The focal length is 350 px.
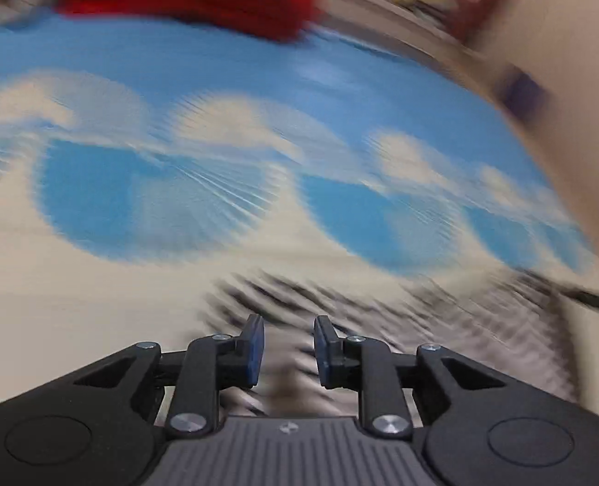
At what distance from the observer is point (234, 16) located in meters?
0.593

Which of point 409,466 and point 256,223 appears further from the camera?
point 256,223

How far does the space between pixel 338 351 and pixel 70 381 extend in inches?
3.13

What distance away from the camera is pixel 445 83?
1010 millimetres

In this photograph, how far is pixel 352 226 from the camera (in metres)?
0.387

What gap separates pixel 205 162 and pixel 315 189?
13.1cm

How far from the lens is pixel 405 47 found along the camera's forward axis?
1.124m

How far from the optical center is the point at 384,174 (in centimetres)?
48.1

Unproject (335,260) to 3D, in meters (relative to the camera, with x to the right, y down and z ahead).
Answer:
(0.036, 0.018, 0.343)

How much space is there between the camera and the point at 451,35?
121.2cm

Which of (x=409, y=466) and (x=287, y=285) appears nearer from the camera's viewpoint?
(x=409, y=466)

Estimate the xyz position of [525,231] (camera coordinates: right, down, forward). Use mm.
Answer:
(452, -22, 577)

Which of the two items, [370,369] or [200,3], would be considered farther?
[200,3]

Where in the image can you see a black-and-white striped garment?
[456, 340]

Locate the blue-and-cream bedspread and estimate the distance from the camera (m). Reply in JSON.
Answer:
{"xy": [163, 190], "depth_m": 0.308}

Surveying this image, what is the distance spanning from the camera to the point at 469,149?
0.704 metres

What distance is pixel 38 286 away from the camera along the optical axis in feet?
0.662

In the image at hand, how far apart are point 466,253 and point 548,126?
1280 mm

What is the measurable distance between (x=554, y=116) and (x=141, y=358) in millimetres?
1700
